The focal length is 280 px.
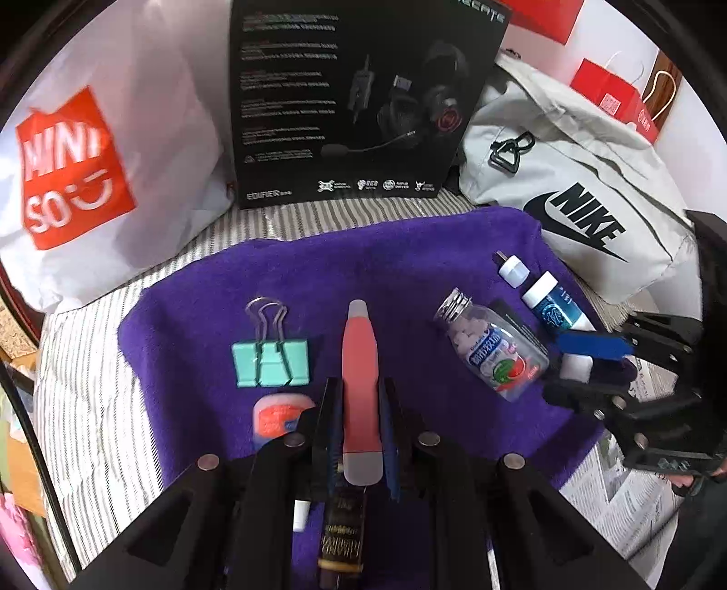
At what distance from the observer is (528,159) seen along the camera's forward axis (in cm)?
21.9

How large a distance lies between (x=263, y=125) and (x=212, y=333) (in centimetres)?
15.5

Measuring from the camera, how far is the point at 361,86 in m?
0.156

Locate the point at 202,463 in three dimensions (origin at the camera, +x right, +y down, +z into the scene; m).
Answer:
(-0.046, 0.043, 0.064)

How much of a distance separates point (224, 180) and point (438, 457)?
24.6cm

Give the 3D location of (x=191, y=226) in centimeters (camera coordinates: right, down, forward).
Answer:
(-13.5, -7.2, 18.7)

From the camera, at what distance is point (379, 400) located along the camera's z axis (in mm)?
116

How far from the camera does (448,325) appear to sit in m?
0.170

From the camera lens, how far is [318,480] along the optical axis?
0.068 metres

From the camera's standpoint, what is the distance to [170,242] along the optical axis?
0.566ft

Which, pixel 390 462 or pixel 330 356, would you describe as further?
pixel 330 356

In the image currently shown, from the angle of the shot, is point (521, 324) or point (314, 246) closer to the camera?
point (314, 246)

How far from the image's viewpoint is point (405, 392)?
16.4 cm

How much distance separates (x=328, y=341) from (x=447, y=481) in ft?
0.403

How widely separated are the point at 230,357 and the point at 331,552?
12.5 centimetres

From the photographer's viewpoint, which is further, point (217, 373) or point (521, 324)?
point (521, 324)

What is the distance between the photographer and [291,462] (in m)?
0.071
